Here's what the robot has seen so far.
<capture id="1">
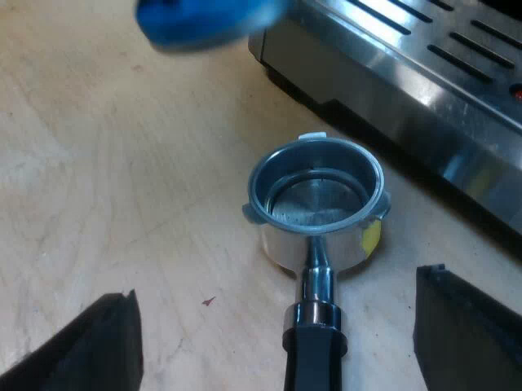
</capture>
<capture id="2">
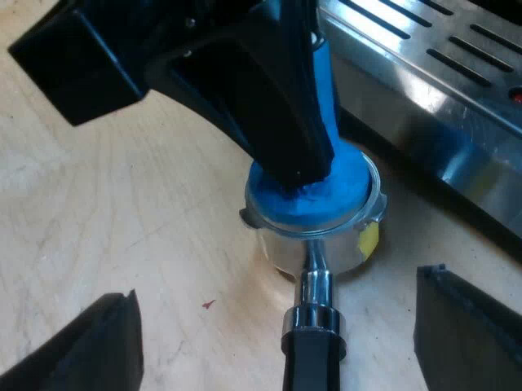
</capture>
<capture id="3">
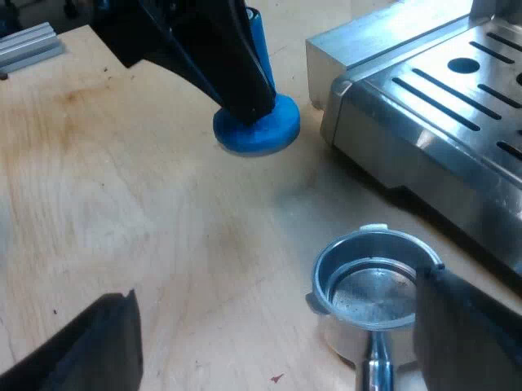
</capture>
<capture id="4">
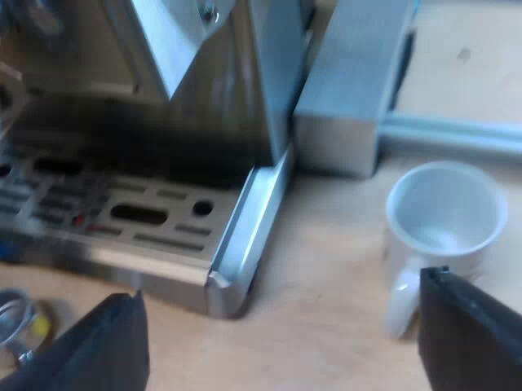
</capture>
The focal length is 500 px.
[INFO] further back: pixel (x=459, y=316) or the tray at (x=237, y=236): the tray at (x=237, y=236)
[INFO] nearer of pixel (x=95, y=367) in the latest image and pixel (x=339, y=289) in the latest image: pixel (x=95, y=367) in the latest image
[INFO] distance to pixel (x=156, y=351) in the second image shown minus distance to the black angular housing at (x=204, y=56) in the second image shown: 7 cm
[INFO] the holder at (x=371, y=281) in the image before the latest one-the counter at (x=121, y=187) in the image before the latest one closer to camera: the holder
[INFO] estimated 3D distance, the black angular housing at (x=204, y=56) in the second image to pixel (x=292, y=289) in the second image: 12 cm
